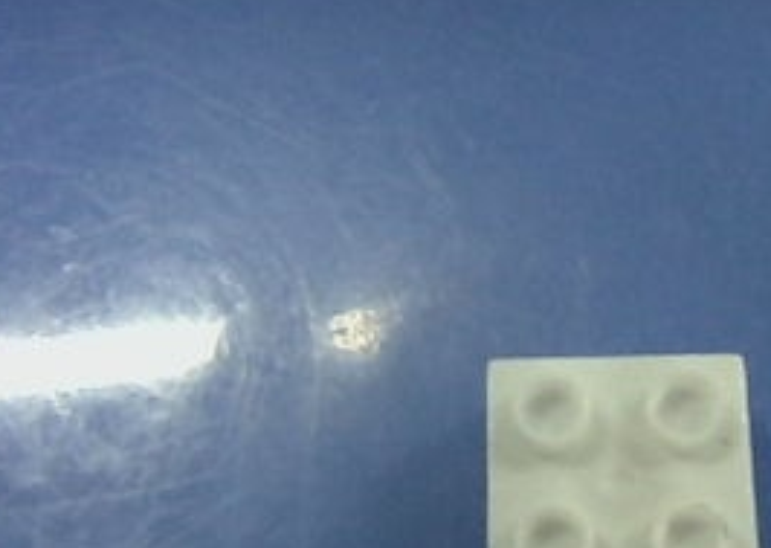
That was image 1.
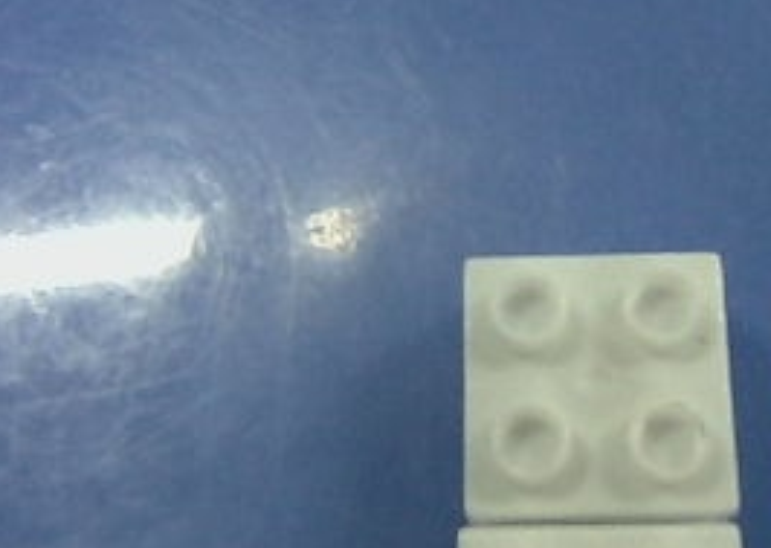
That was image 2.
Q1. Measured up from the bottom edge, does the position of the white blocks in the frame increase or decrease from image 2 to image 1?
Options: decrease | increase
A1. decrease

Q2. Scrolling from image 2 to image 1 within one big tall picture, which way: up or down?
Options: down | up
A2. up

